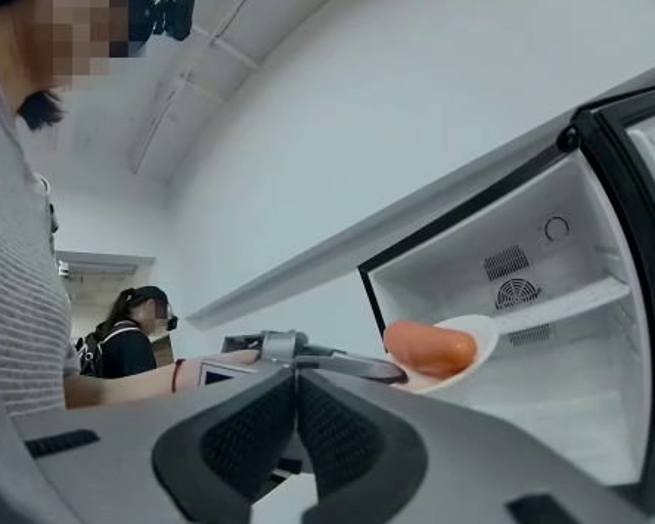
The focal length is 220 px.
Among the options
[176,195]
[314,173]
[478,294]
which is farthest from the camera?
[176,195]

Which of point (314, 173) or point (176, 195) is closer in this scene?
point (314, 173)

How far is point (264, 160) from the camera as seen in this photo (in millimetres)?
1451

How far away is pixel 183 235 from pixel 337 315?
1843mm

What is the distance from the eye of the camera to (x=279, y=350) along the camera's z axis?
18.7cm

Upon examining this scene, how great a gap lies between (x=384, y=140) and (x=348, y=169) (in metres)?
0.23

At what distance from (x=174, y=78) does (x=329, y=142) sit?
178.3cm

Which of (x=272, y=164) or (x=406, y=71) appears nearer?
(x=406, y=71)

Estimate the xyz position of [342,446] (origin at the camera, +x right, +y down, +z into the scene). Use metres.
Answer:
(0.008, 0.070, 0.072)

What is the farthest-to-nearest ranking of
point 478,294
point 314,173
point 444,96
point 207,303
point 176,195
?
1. point 176,195
2. point 207,303
3. point 314,173
4. point 444,96
5. point 478,294

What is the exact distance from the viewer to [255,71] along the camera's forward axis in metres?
1.62

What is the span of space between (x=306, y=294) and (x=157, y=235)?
2112 mm

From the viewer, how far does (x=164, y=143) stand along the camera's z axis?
1964 mm

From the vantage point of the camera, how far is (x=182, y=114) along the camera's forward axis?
176.4 cm

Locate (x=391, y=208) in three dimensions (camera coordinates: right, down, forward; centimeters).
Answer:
(30.8, -25.1, 104.7)

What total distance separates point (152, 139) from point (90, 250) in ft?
4.61

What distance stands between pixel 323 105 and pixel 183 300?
2111 millimetres

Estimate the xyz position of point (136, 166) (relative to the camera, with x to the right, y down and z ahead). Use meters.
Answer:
(-2.255, -1.183, 1.964)

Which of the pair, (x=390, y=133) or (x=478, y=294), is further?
(x=390, y=133)

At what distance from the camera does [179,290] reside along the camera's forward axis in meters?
2.00

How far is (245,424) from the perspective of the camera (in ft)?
0.21

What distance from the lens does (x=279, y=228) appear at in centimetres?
135.3

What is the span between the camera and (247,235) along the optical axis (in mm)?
1506
